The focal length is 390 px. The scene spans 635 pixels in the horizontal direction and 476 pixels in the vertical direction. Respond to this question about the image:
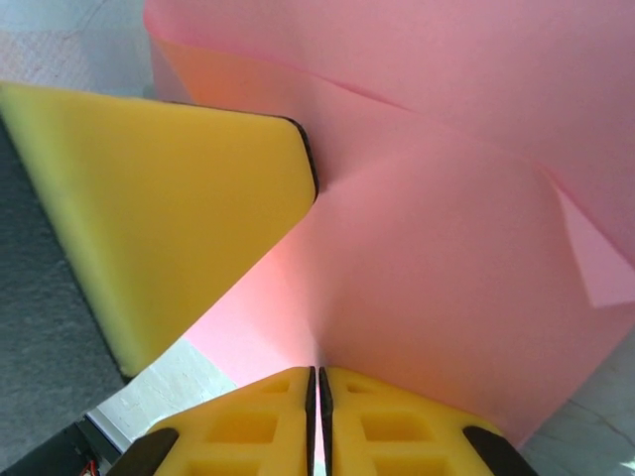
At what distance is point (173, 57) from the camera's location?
0.083 m

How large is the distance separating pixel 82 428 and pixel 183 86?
1.297ft

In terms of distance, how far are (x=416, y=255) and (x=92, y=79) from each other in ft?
0.335

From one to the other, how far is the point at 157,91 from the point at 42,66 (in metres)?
0.066

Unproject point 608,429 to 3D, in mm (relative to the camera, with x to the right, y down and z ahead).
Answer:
(42, 27, 55)

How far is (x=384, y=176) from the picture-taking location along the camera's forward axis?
6.2cm

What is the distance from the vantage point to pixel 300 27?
0.061m

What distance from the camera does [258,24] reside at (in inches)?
2.58

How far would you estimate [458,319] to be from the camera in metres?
0.063

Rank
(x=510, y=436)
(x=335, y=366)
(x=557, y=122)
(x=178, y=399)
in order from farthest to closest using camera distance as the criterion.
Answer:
1. (x=178, y=399)
2. (x=335, y=366)
3. (x=510, y=436)
4. (x=557, y=122)

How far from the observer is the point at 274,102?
7.0 cm

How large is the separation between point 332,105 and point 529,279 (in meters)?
0.039

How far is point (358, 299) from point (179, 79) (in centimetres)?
6.1

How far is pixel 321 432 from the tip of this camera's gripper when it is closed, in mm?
20

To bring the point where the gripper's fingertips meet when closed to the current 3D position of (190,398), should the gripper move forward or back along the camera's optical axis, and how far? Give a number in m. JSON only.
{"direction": "forward", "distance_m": 0.068}

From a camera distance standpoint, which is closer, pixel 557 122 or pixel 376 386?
pixel 557 122

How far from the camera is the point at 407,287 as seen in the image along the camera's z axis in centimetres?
6.7

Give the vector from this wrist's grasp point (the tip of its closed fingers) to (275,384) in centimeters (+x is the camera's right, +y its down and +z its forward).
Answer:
(-0.9, -0.5, -1.3)

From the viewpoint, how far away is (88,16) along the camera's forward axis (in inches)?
3.81

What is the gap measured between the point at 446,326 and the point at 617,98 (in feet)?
0.131

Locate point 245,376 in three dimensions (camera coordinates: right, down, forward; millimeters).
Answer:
(-21, 43, 121)

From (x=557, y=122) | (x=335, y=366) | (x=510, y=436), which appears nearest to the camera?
(x=557, y=122)

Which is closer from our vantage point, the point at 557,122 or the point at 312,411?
the point at 557,122

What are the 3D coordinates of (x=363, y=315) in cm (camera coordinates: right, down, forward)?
(1.0, 1.5, 7.7)

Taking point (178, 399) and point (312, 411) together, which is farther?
point (178, 399)

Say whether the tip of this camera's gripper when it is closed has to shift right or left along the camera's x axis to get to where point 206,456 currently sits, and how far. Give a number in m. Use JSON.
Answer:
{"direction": "left", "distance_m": 0.017}

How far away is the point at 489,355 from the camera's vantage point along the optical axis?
0.204 ft
